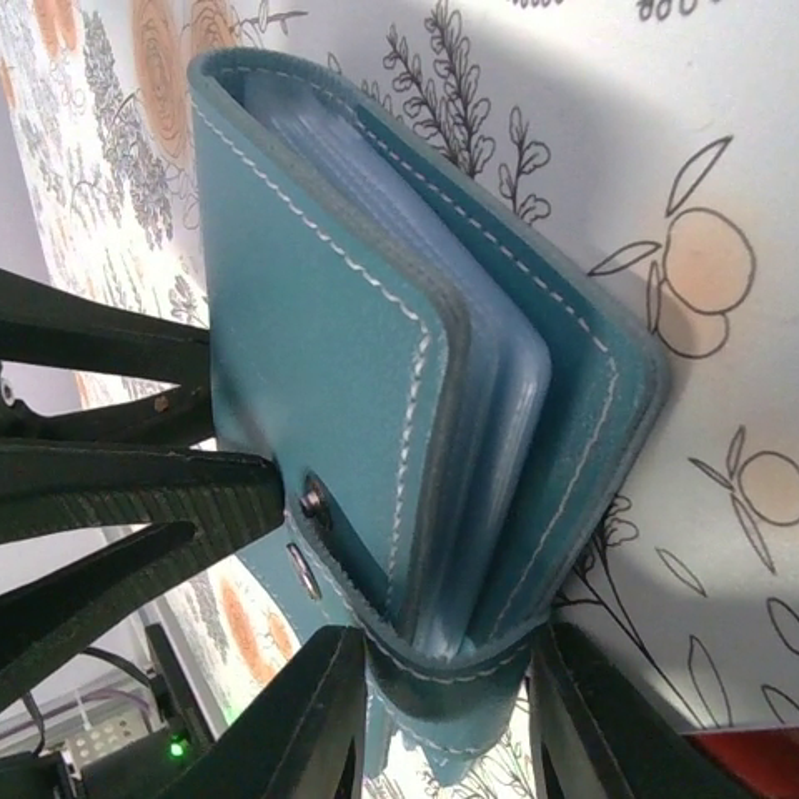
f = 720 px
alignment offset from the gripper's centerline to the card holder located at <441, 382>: 2 mm left, then 46 mm up
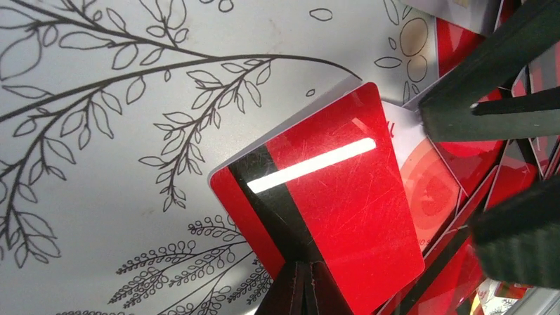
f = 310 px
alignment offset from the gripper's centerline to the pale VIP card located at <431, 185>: 48 mm right, then 16 mm up
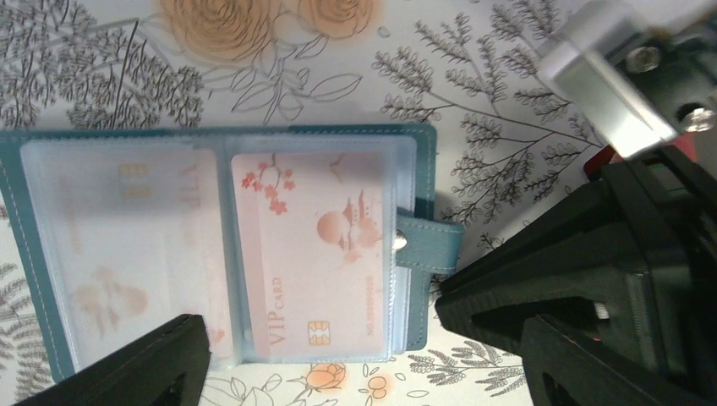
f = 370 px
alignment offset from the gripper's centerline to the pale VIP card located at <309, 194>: 21 mm left, then 17 mm up
